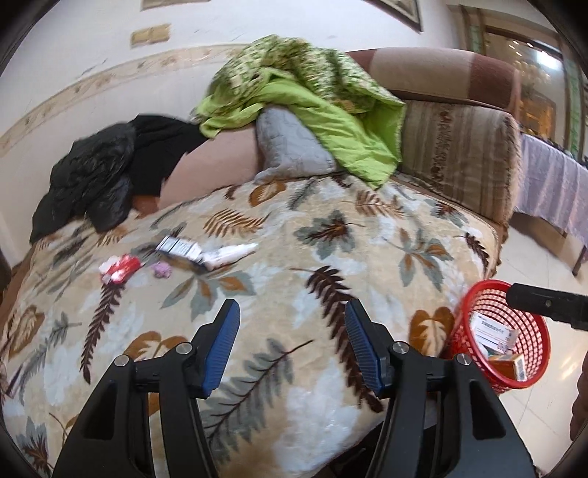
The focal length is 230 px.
Let me know the depth of the spot at (168, 114). Answer in a sentence.
The spot at (168, 114) appears at a camera distance of 73.0 centimeters.
depth of the spot at (123, 209)
Answer in a sentence.
The picture puts the spot at (123, 209) at a depth of 52.2 centimeters.
Find the real distance, not the image one, between the spot at (408, 294) and the spot at (441, 123). Answer in a sentence.
The 3D distance between the spot at (408, 294) and the spot at (441, 123) comes to 61.5 centimeters.
how far the spot at (123, 209) from the spot at (300, 143)
Answer in a sentence.
As the crow flies, the spot at (123, 209) to the spot at (300, 143) is 58.4 centimeters.
From the camera, how far is the spot at (300, 143)? Answer in a sentence.
From the lens, the spot at (300, 143) is about 66.8 centimeters away.
